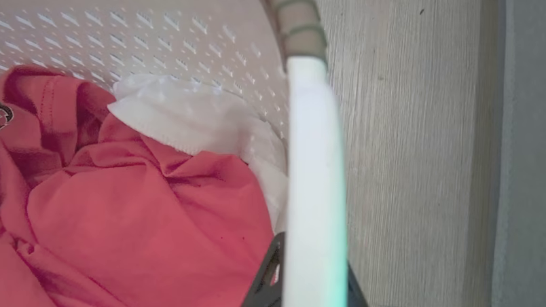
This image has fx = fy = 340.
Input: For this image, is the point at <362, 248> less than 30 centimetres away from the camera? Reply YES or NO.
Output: NO.
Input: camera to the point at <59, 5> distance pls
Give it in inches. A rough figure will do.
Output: Roughly 7 inches.
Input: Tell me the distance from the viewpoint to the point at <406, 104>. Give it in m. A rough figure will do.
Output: Estimated at 0.41 metres.
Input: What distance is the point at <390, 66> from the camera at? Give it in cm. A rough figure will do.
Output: Its depth is about 42 centimetres.
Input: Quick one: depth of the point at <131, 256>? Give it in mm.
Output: It's 172 millimetres away.
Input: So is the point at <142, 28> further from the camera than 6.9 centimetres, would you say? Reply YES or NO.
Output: YES.
